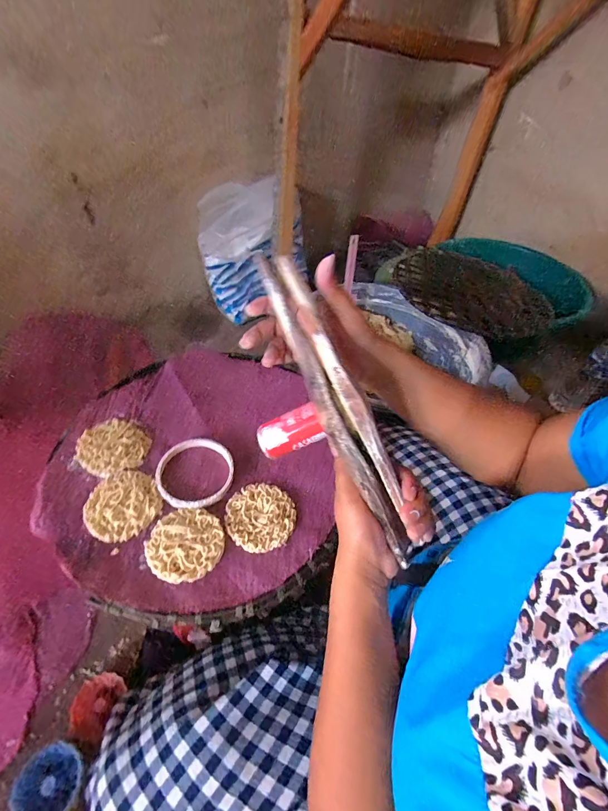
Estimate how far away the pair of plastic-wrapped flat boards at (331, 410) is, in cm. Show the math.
Edges: (256, 262), (405, 563)
Real span ≈ 27.5 cm
Span in the image = √((405 − 256)² + (563 − 262)²) = 336 px
Focal length ≈ 350 px
Depth = focal length × real span ÷ span in the image = 350 × 27.5 ÷ 336 = 28.6 cm
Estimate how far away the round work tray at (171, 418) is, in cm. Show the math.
Edges: (37, 489), (333, 489)
Real span ≈ 36.1 cm
Span in the image = 333 − 37 = 296 px
Depth = focal length × real span ÷ span in the image = 350 × 36.1 ÷ 296 = 42.7 cm
